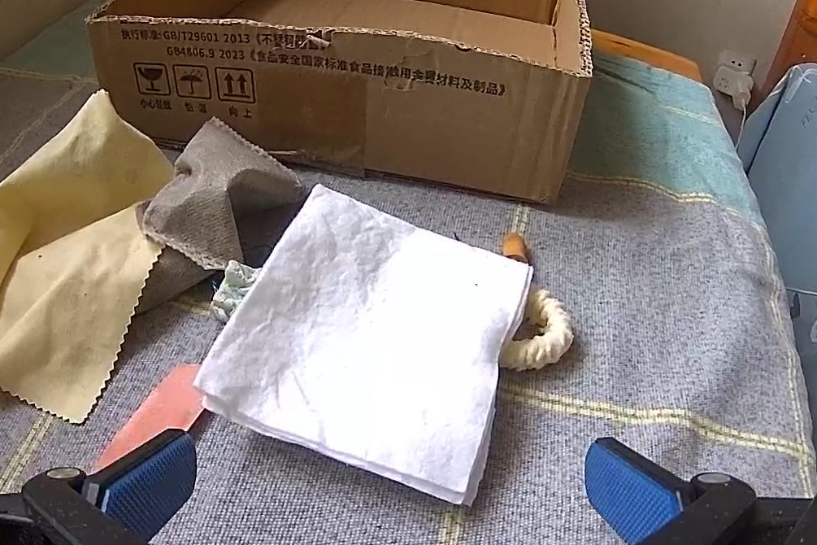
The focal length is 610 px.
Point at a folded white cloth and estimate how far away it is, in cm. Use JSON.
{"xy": [372, 334], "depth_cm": 21.6}
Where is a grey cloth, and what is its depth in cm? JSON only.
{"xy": [214, 204], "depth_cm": 23.2}
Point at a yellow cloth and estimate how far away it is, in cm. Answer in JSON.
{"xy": [59, 261], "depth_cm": 22.7}
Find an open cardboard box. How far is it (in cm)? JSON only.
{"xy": [348, 82], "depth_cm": 26.5}
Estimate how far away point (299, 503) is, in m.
0.191
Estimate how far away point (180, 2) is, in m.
0.343
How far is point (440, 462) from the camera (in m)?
0.187
